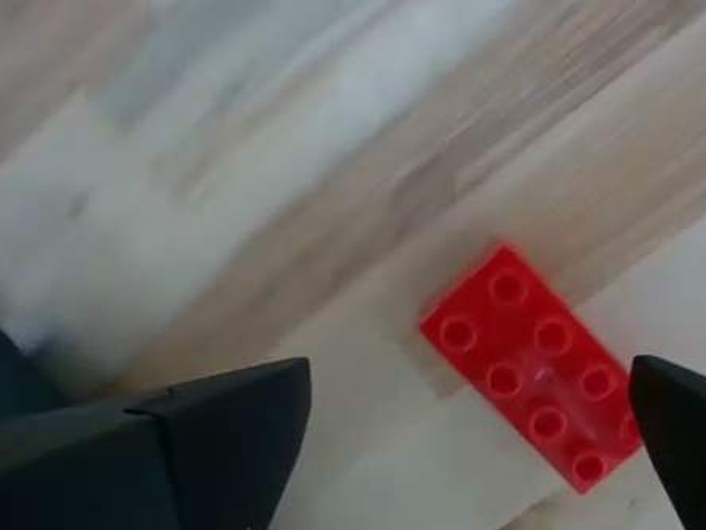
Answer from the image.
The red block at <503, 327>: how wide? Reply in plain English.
In reality, the red block at <503, 327> is 3.1 cm wide.

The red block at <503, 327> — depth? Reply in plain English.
Along the camera's viewing axis, the red block at <503, 327> is 13.0 cm out.

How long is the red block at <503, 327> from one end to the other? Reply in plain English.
Tip to tip, the red block at <503, 327> measures about 6.4 cm.

